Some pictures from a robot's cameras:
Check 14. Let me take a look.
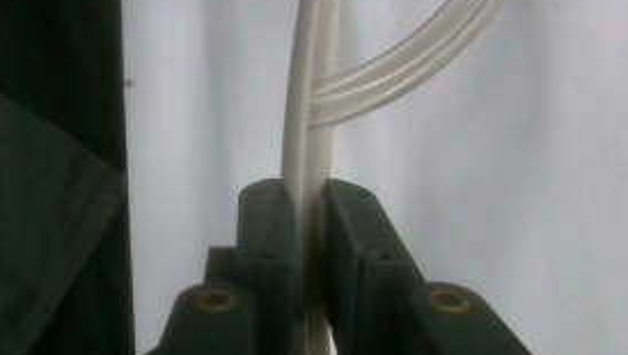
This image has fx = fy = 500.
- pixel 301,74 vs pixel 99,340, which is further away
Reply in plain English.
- Looking at pixel 301,74 and pixel 99,340, the one further back is pixel 99,340.
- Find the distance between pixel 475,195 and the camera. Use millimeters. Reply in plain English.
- From the viewpoint of this photo, pixel 475,195 is 192 millimetres away.
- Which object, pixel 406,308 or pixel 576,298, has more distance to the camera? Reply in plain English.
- Of pixel 406,308 and pixel 576,298, the more distant from the viewpoint is pixel 576,298.
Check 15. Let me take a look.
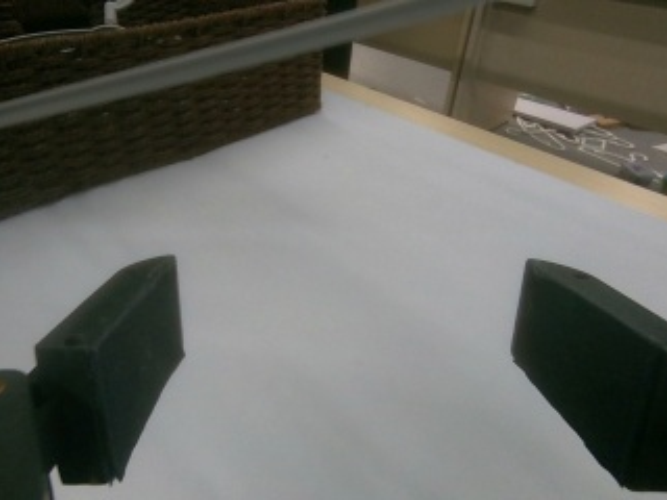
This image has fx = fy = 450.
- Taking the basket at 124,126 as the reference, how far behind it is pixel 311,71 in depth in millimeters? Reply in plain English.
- The difference in camera distance, pixel 311,71 minus the basket at 124,126, is 132 millimetres.
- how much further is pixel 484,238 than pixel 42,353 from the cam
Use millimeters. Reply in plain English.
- Along the optical axis, pixel 484,238 is offset behind pixel 42,353 by 302 millimetres.
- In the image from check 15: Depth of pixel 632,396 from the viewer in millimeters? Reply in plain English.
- Measured from the camera, pixel 632,396 is 71 millimetres away.
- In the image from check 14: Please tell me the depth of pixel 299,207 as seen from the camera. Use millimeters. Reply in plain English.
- Pixel 299,207 sits 93 millimetres from the camera.
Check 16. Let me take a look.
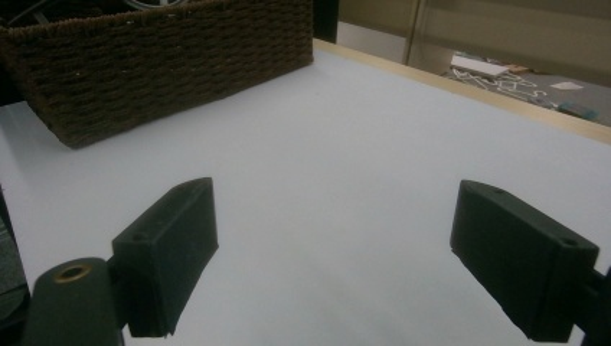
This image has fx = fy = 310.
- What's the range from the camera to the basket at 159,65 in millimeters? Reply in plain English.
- The range from the camera to the basket at 159,65 is 362 millimetres.
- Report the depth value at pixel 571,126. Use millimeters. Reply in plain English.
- Pixel 571,126 is at a depth of 414 millimetres.
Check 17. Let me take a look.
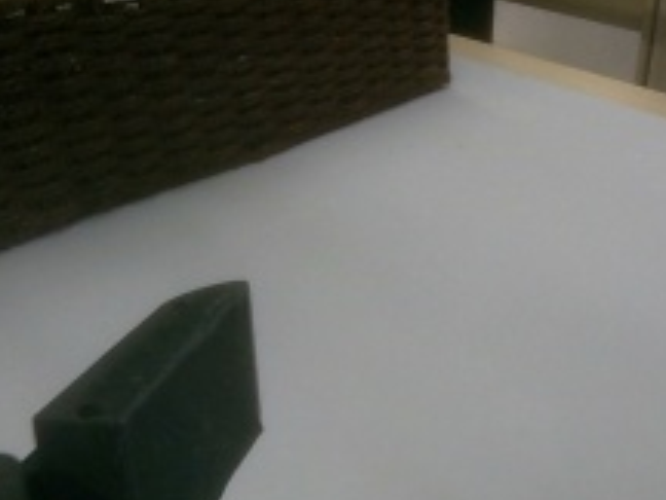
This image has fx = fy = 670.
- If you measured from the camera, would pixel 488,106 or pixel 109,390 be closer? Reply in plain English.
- Of the two, pixel 488,106 and pixel 109,390, the one nearest the camera is pixel 109,390.
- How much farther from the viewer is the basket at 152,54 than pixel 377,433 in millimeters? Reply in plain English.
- From the viewpoint, the basket at 152,54 is farther than pixel 377,433 by approximately 142 millimetres.
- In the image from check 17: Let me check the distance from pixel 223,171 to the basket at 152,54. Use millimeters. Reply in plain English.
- Straight-line distance, pixel 223,171 to the basket at 152,54: 84 millimetres.
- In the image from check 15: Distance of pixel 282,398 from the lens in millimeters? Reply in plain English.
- The estimated depth of pixel 282,398 from the camera is 239 millimetres.
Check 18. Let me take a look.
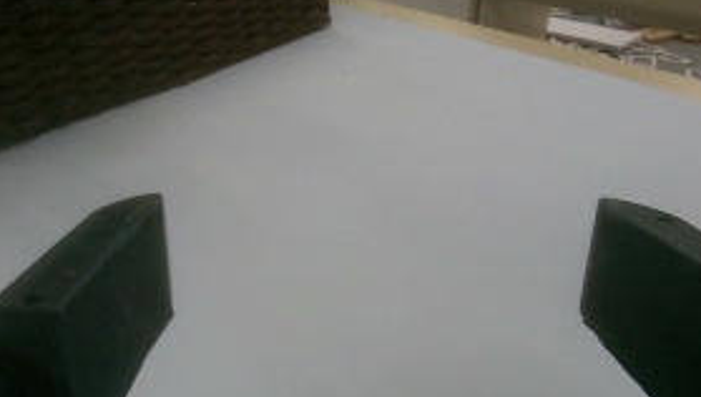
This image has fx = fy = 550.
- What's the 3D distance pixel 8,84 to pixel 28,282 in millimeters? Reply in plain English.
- The Euclidean distance from pixel 8,84 to pixel 28,282 measures 341 millimetres.
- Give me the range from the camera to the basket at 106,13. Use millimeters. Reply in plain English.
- Looking through the camera, the basket at 106,13 is about 375 millimetres away.
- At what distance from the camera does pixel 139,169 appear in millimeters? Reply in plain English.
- The scene depth at pixel 139,169 is 344 millimetres.
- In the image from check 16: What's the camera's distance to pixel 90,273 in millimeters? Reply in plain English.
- The distance from the camera to pixel 90,273 is 61 millimetres.
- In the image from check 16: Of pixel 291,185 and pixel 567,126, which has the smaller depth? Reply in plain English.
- For pixel 291,185 versus pixel 567,126, closer to the camera is pixel 291,185.
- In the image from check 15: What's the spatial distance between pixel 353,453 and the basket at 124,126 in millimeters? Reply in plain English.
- As the crow flies, pixel 353,453 to the basket at 124,126 is 316 millimetres.
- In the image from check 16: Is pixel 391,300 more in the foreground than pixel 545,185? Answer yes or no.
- Yes.
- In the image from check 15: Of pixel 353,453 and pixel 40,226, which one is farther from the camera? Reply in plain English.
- Depth comparison of pixel 40,226 and pixel 353,453: the farther is pixel 40,226.
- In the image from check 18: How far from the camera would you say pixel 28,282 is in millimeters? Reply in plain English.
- The distance from the camera to pixel 28,282 comes out to 69 millimetres.
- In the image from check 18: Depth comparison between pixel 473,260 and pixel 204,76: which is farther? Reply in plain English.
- Between pixel 473,260 and pixel 204,76, the greater distance from the camera belongs to pixel 204,76.
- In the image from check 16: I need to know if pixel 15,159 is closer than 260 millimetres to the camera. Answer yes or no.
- No.
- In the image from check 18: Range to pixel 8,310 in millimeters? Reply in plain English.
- The distance from the camera to pixel 8,310 is 63 millimetres.
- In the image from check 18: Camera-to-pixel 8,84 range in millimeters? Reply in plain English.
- Pixel 8,84 has a depth from the camera of 344 millimetres.
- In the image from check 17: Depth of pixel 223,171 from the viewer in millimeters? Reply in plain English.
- Relative to the camera, pixel 223,171 sits at a depth of 449 millimetres.
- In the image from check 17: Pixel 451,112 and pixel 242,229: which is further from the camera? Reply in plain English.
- Of pixel 451,112 and pixel 242,229, the one with the larger depth is pixel 451,112.
